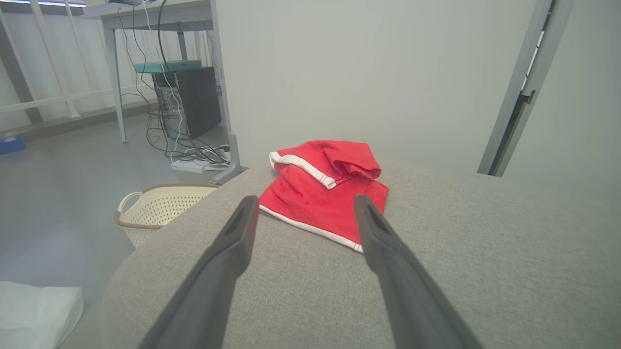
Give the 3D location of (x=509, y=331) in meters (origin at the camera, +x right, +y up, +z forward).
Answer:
(0.170, -0.137, 0.194)

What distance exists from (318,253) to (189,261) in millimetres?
150

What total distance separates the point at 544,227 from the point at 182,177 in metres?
1.397

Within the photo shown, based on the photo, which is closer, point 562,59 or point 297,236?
point 297,236

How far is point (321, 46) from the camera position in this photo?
0.779 m

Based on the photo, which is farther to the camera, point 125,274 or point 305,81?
point 305,81

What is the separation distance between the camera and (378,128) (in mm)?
812

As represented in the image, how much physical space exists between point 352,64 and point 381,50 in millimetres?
95

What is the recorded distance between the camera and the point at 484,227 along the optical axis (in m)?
0.303

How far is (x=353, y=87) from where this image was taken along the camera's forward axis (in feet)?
2.592

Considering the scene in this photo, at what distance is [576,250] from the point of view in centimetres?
26.4

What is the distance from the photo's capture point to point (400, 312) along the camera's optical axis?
63 mm

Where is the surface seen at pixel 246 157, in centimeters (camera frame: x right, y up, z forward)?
(-30.0, 5.9, 114.8)

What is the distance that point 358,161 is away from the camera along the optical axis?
0.361 meters

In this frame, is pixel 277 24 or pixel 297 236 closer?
pixel 297 236

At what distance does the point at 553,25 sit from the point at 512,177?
0.408m

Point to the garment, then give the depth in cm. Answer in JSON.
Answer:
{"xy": [324, 191], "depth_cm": 34.4}

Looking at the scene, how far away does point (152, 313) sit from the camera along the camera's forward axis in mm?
235
